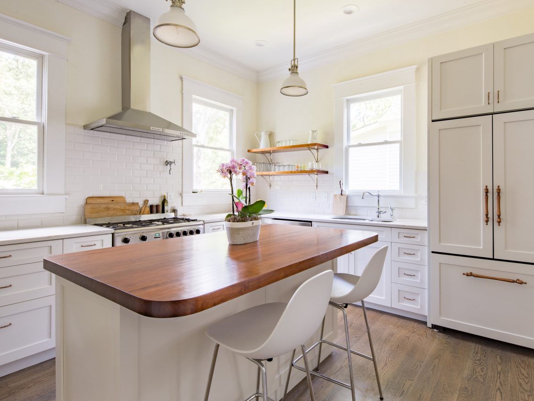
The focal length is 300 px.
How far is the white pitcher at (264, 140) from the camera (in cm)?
484.0
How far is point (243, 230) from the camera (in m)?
1.747
